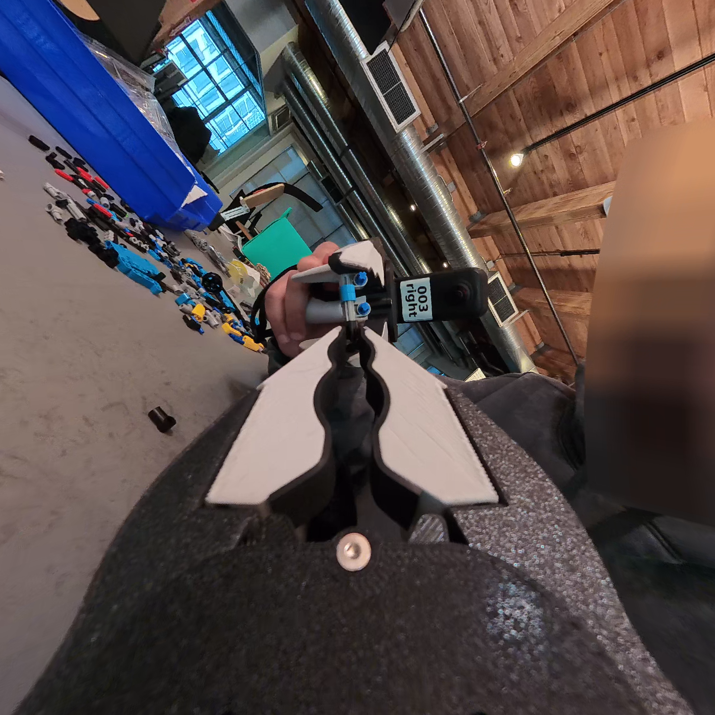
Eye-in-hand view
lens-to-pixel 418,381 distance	97 millimetres.
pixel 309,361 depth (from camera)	108 millimetres.
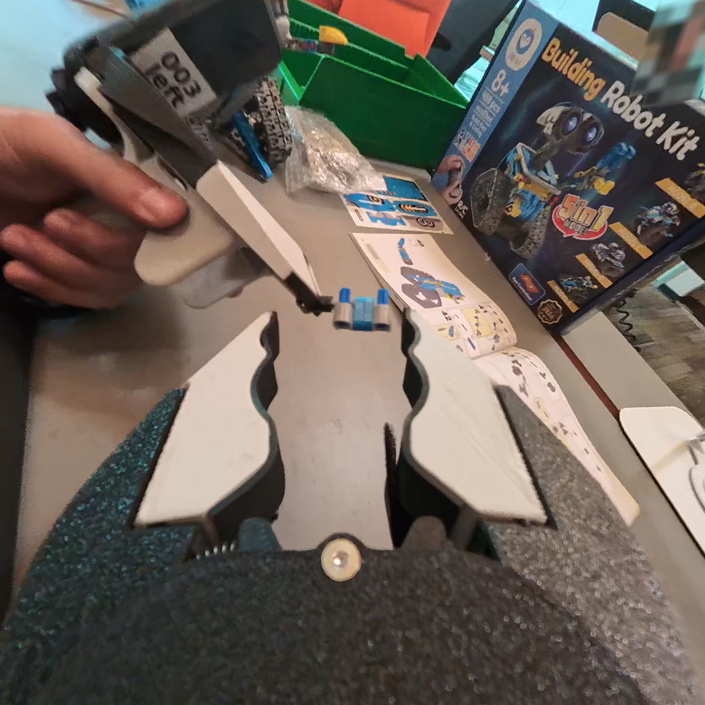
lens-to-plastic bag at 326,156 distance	368 millimetres.
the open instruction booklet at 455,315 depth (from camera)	342 millimetres.
